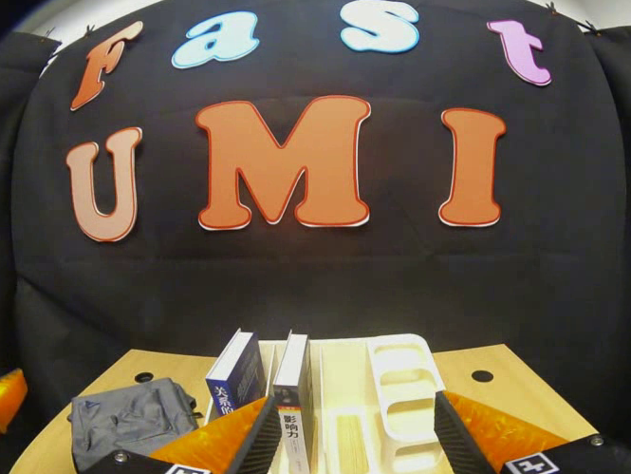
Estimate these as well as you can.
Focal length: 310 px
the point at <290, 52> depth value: 21.0 inches
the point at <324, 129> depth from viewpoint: 21.8 inches
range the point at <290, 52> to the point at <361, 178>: 13.8 inches
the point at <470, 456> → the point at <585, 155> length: 34.5 inches
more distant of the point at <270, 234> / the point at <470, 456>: the point at <270, 234>
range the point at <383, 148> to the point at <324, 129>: 4.8 inches
